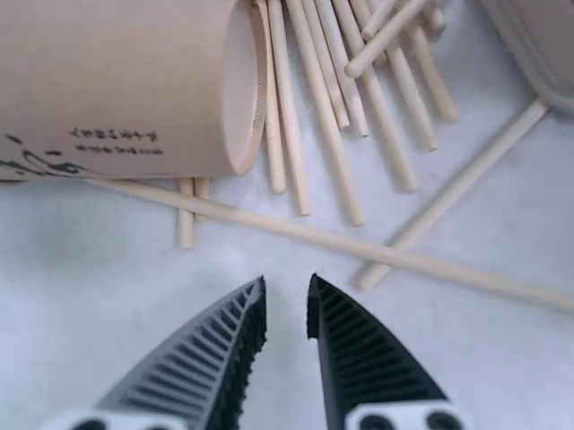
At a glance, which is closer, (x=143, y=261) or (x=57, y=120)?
(x=57, y=120)

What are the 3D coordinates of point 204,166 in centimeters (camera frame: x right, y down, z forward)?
(-2.4, -1.4, 13.1)

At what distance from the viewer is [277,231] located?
0.17 m

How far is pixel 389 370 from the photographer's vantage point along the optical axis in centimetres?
9.3

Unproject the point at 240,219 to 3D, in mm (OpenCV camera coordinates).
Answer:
(-16, 4, 171)

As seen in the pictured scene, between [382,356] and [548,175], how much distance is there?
0.12 m

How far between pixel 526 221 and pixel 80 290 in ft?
0.63

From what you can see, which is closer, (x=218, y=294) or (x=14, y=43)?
(x=14, y=43)

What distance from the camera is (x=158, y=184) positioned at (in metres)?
0.18

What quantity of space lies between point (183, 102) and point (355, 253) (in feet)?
0.30

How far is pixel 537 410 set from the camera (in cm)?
16.1

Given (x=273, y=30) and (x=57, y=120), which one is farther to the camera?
(x=273, y=30)

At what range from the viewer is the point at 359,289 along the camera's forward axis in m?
0.17

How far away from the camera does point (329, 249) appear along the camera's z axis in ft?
0.57

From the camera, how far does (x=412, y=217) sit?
0.562ft

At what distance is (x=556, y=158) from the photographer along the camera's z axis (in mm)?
168

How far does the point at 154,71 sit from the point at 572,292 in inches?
6.94

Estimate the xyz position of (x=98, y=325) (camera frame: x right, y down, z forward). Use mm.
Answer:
(-79, 51, 181)

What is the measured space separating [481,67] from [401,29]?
3.9cm

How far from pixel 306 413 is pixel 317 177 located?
0.10 m

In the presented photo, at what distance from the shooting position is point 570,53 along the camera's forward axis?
15.0 cm
